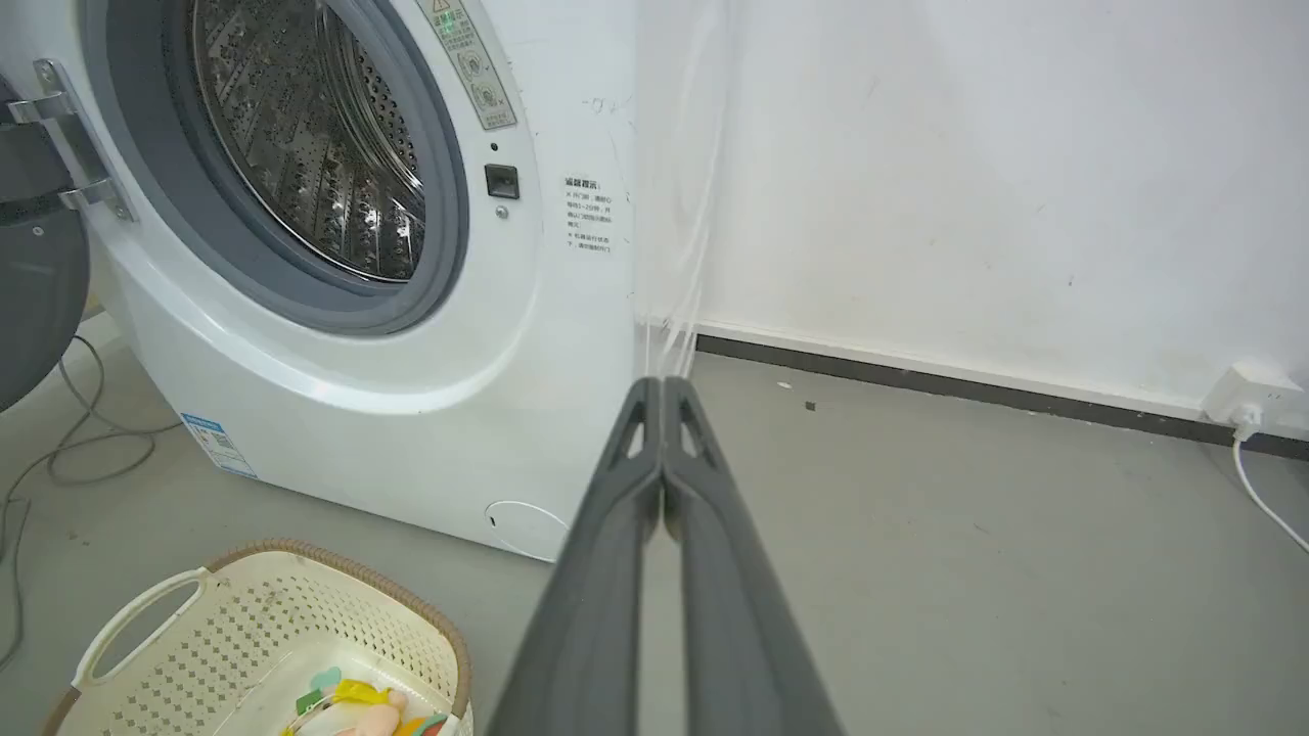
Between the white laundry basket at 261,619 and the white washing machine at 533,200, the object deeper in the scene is the white laundry basket.
